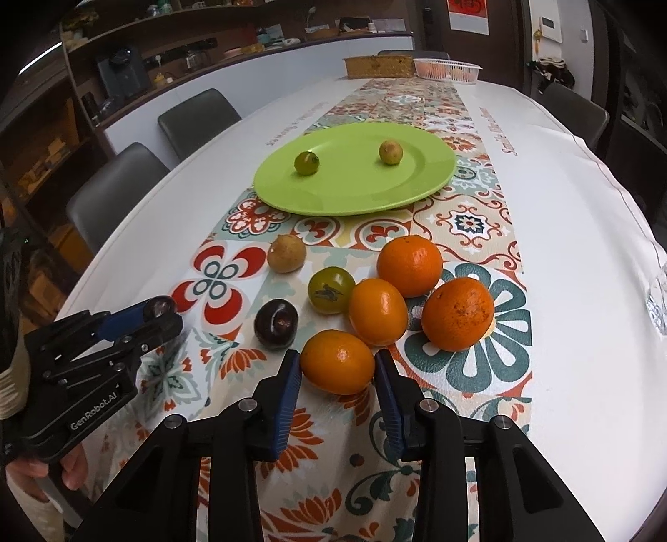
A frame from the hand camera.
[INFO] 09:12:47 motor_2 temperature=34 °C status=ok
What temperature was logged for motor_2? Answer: The logged temperature for motor_2 was 34 °C.
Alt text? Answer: Gripper at fruit on a patterned table runner
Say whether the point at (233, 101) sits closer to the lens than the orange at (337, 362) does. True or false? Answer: false
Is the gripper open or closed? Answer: The gripper in front is partly open, with an orange fruit between its jaws.
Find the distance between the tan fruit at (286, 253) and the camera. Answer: 173 mm
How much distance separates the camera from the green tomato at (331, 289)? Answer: 146 mm
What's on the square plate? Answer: The plate is oval; two small round fruits.
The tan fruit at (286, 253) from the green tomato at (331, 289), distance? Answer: 48 mm
